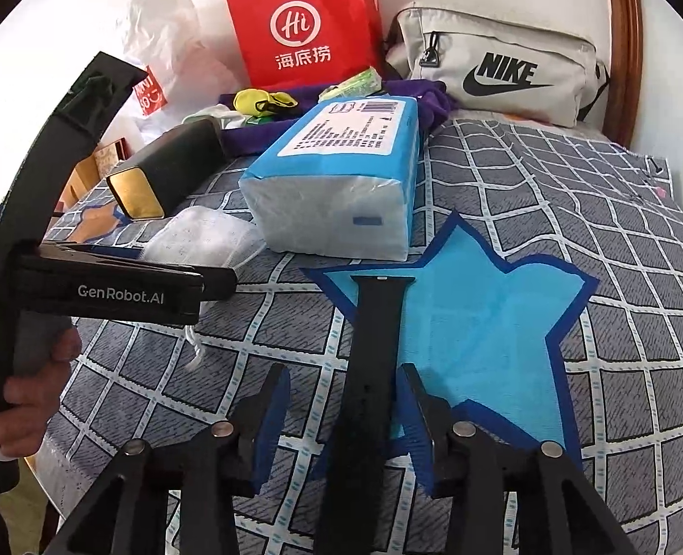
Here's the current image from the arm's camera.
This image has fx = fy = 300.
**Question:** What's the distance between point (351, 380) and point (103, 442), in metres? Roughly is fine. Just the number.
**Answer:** 0.14

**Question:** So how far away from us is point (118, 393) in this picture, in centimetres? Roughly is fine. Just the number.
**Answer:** 13

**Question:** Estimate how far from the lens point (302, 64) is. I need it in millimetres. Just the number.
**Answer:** 405

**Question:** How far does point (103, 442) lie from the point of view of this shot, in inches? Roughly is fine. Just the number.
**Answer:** 4

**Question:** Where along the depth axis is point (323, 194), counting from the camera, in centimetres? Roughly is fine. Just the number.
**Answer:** 15

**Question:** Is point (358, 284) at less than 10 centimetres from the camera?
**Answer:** Nope.

